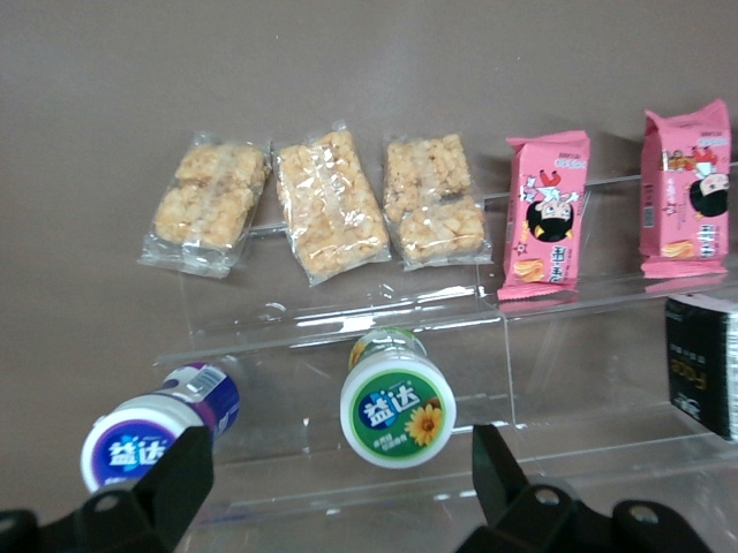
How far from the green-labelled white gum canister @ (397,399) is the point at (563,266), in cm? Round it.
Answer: 17
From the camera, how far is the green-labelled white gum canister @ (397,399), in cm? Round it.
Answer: 21
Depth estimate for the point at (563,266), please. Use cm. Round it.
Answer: 31
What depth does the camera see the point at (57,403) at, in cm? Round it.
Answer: 38
